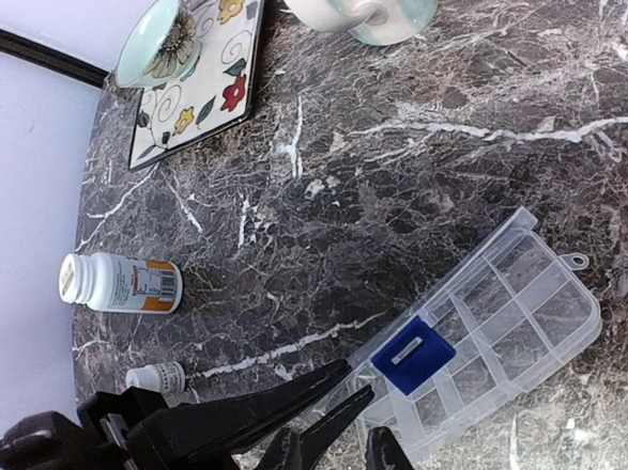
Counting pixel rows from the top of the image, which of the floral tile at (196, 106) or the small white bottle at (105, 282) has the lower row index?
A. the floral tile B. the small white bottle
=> A.
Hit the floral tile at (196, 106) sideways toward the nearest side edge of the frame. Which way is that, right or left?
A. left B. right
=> A.
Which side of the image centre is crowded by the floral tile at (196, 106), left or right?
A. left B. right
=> A.
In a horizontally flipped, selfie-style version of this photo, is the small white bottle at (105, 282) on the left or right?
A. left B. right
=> B.
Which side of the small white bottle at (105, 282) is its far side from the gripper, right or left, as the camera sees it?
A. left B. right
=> A.
